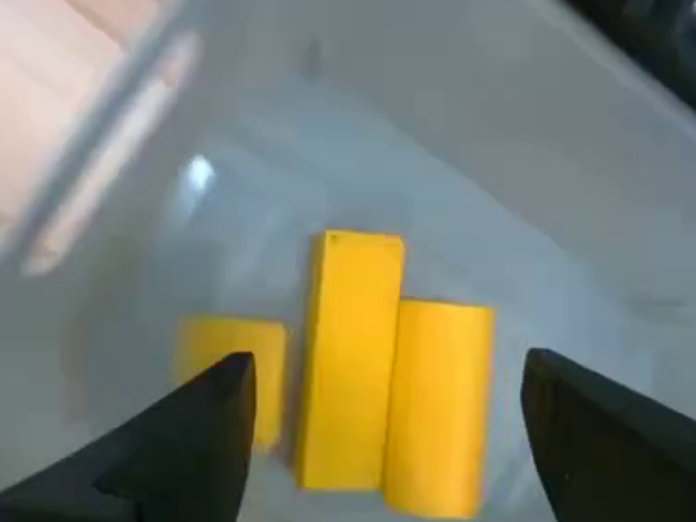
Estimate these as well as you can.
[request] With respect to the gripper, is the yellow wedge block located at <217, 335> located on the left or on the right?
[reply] left
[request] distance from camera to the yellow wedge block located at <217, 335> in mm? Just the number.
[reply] 161
